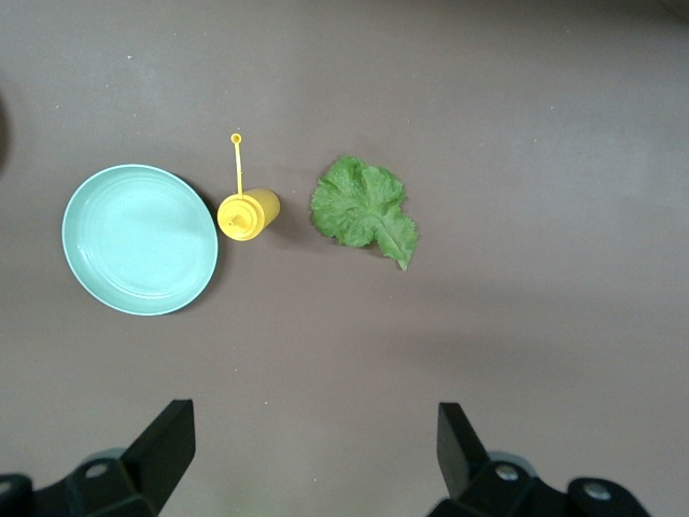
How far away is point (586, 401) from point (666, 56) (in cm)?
47.9

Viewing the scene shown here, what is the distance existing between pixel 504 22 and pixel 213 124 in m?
0.39

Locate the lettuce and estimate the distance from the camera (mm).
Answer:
(364, 207), 533 mm

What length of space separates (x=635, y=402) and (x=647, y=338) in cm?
10.1

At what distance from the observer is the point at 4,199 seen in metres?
0.55

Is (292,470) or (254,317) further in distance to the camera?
(292,470)

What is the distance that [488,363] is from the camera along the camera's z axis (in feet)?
1.98

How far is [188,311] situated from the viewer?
1.911 ft

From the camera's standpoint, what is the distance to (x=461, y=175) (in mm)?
549

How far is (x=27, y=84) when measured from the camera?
0.52 meters

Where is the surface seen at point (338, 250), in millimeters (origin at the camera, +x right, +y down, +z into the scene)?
(-12, -14, 569)

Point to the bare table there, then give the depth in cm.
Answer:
(311, 442), 62.6 cm

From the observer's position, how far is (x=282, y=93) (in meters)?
0.53

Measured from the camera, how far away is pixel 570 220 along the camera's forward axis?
561 millimetres

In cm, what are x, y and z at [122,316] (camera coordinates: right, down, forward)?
(-31.6, 7.8, 58.2)

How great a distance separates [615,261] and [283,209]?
46.2 centimetres

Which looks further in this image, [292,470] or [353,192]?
[292,470]

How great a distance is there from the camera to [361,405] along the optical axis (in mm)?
615
